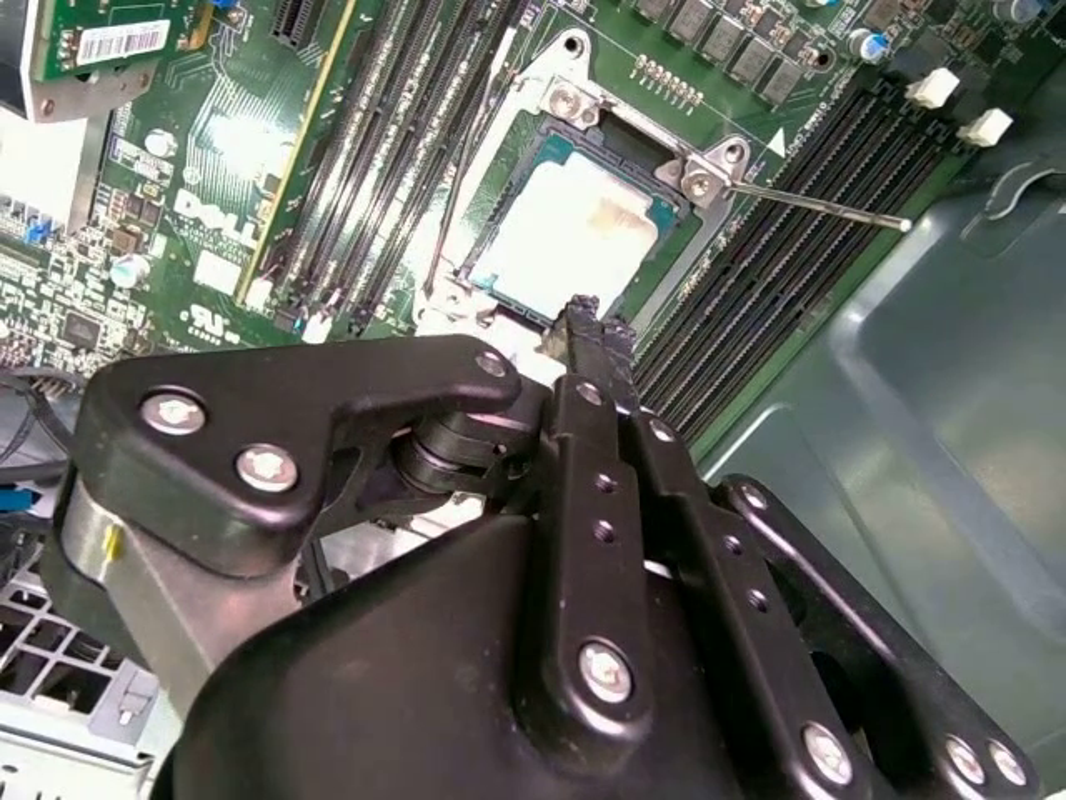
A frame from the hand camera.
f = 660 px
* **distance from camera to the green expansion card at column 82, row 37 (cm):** 12
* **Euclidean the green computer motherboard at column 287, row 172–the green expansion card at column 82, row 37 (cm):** 5
